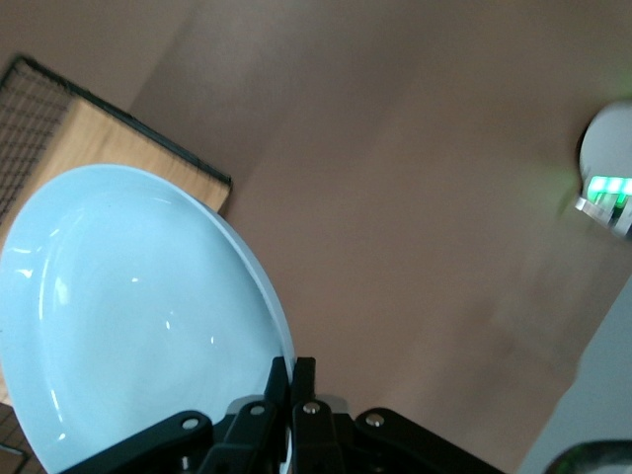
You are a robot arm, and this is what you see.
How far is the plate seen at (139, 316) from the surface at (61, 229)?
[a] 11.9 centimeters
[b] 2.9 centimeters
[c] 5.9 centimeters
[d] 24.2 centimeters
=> [c]
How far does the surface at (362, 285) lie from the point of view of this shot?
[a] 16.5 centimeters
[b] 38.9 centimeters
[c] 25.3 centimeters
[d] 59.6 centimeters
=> [d]
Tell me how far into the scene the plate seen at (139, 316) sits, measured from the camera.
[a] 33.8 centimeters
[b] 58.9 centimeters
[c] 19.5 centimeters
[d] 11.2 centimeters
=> [c]
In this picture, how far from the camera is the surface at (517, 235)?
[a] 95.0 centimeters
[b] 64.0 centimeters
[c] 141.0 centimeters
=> [b]
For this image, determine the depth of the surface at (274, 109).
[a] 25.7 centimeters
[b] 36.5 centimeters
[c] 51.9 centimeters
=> [c]
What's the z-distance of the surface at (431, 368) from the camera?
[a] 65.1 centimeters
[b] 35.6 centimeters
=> [a]
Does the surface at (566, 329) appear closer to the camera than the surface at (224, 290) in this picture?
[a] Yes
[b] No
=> [b]
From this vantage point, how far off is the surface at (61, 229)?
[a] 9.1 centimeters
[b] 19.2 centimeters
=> [b]
